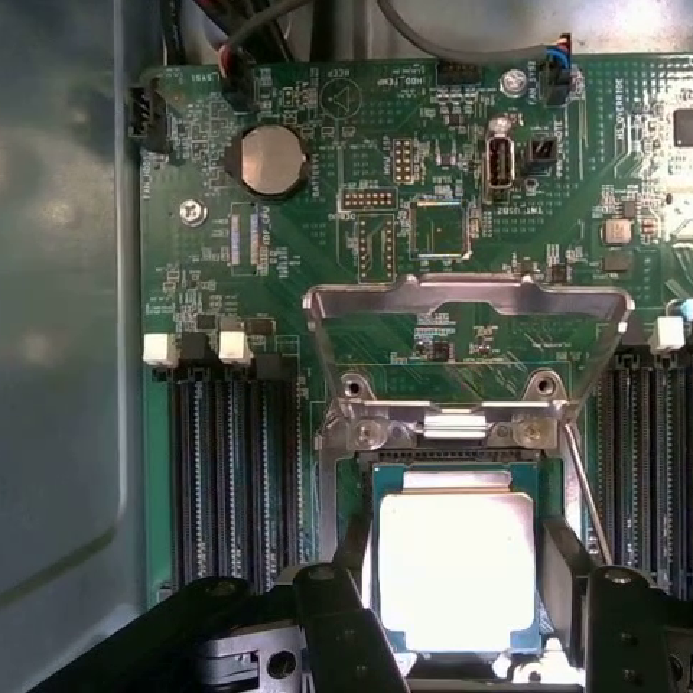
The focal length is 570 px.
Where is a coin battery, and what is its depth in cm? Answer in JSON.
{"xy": [270, 158], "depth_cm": 16.4}
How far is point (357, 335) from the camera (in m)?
0.169
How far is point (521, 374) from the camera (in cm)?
16.8
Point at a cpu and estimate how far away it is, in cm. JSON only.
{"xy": [454, 556], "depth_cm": 13.9}
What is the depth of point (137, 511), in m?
0.168
